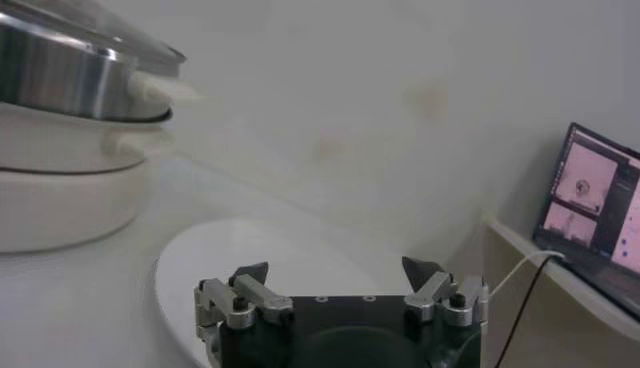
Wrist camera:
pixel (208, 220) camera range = 51.5 cm
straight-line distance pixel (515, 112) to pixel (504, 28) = 17.3 cm
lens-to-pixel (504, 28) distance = 66.6 cm
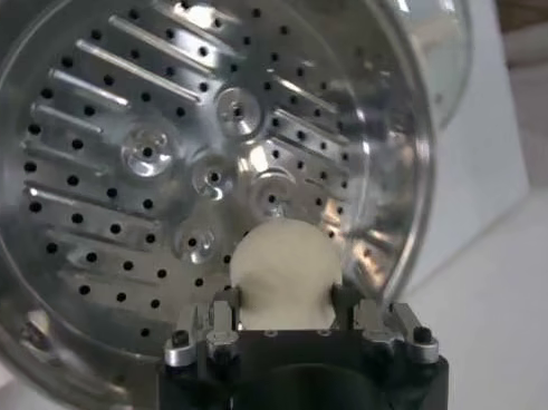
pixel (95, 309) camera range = 25.5 cm
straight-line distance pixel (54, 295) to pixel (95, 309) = 2.8 cm
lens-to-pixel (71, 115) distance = 23.0 cm
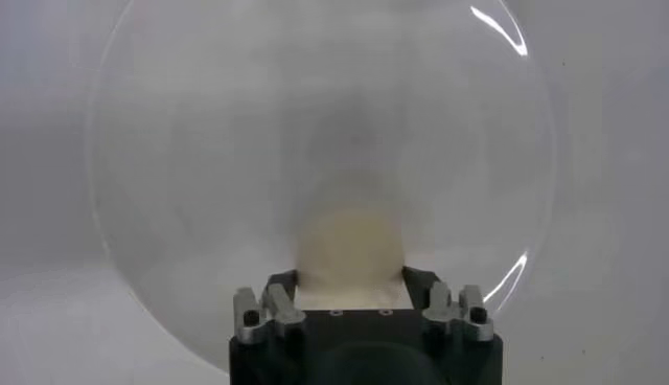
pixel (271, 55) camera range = 22.6 cm
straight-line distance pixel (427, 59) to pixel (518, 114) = 8.3 cm
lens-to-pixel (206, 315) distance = 22.1 cm
